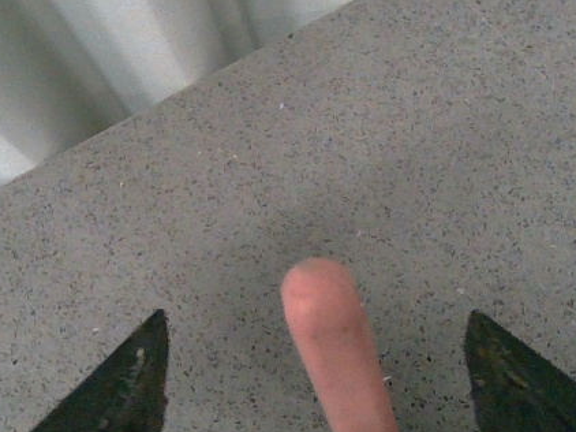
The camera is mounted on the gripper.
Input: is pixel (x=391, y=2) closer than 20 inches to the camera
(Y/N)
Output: Y
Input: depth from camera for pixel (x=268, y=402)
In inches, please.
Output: 10 inches
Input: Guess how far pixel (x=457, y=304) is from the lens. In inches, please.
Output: 10 inches
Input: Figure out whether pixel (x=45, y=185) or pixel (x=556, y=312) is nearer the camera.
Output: pixel (x=556, y=312)
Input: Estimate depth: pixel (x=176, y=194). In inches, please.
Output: 12 inches
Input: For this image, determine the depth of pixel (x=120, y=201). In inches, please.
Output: 12 inches
